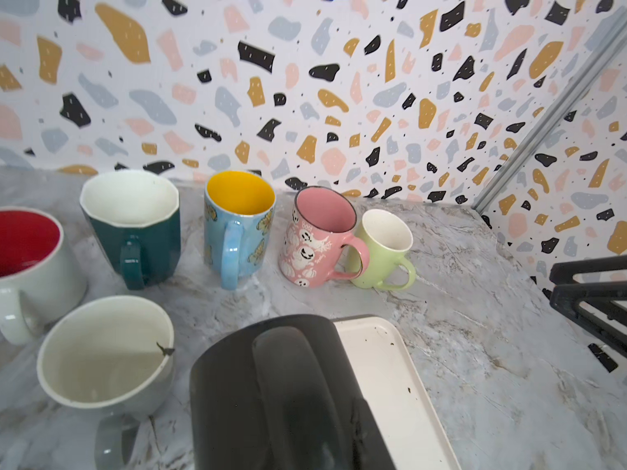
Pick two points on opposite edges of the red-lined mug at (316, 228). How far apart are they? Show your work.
Physical size: about 12.8 cm
Edge pixels: (308, 187), (328, 279)
Size in pixels = sqrt((328 - 308)^2 + (279 - 187)^2) = 94 px
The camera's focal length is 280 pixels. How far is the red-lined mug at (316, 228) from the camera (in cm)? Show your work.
Depth = focal length * physical size / size in pixels = 280 * 12.8 / 94 = 38.1 cm
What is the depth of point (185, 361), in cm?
30.9
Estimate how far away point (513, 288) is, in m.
0.60
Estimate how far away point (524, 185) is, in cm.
73.0
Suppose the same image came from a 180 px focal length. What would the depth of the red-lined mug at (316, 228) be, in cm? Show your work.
Depth = focal length * physical size / size in pixels = 180 * 12.8 / 94 = 24.5 cm
